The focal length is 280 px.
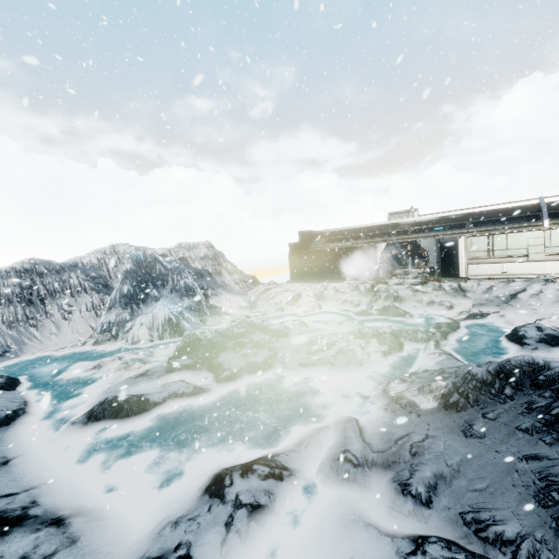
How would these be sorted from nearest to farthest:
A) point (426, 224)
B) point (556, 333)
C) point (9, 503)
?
point (9, 503) < point (556, 333) < point (426, 224)

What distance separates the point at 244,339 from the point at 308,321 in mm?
5675

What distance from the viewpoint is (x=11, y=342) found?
1479 centimetres

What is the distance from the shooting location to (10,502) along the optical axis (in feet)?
16.2

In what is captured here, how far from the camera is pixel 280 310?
18.7m

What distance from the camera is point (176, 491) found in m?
5.14

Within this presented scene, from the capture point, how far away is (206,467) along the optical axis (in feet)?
18.5

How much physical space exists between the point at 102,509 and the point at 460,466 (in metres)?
6.12

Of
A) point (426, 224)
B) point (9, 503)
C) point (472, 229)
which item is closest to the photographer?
point (9, 503)

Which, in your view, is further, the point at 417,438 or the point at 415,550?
the point at 417,438

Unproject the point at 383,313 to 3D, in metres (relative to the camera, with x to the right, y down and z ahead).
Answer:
(5.65, 1.82, 15.13)

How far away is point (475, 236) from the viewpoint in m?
17.5

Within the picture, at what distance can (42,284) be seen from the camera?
17891 millimetres

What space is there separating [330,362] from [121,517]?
6.70 meters

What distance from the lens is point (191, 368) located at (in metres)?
10.3

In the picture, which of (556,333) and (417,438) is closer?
(417,438)

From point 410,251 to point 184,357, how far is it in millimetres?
23108

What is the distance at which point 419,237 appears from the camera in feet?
65.5

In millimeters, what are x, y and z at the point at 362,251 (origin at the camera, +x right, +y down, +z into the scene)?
(6720, -2216, 22516)

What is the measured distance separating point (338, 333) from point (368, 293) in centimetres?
656

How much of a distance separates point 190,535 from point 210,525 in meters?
0.28

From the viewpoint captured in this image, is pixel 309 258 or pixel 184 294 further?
pixel 309 258

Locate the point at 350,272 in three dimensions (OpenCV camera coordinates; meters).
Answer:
(5.90, -0.62, 23.16)
